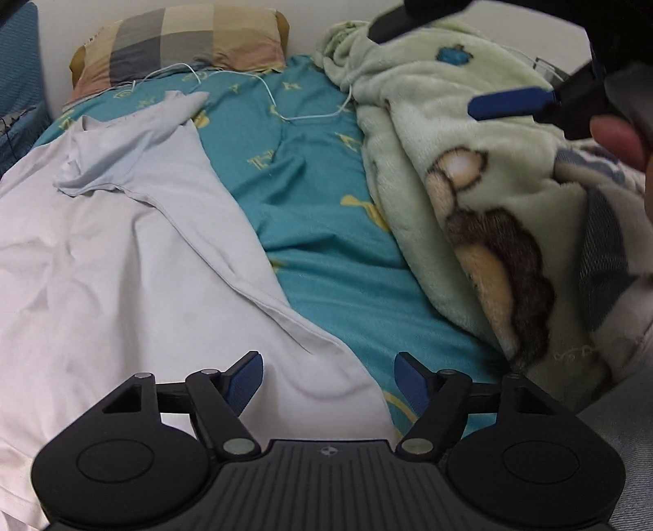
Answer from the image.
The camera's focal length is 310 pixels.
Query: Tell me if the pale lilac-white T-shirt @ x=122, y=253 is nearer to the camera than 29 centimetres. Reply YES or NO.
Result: YES
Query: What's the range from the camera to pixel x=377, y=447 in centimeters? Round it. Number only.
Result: 6
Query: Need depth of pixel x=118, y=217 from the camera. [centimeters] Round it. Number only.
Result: 23
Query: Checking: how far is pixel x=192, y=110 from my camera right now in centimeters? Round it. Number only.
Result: 39
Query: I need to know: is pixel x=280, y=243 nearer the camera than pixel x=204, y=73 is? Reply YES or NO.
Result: YES
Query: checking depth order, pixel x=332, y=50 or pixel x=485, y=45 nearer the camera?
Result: pixel x=485, y=45
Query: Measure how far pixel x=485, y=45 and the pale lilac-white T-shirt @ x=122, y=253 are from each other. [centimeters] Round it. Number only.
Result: 50
